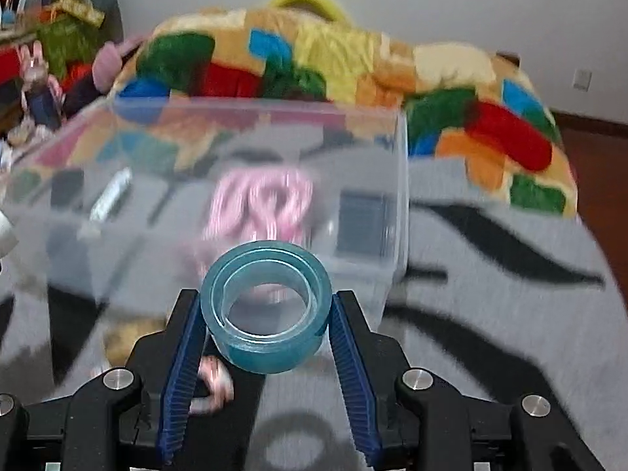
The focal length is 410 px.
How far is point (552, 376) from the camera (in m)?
0.163
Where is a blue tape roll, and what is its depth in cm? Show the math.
Location: (255, 264)
Edge pixels: (266, 241), (266, 373)
Size in pixels = 373 - 241 = 132 px
Real size: about 4.1 cm
Depth = focal length * real size / size in pixels = 410 * 4.1 / 132 = 12.7 cm
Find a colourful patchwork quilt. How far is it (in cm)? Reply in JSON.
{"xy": [473, 110], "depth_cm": 60.1}
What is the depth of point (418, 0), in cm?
141.8
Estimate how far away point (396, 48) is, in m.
0.781
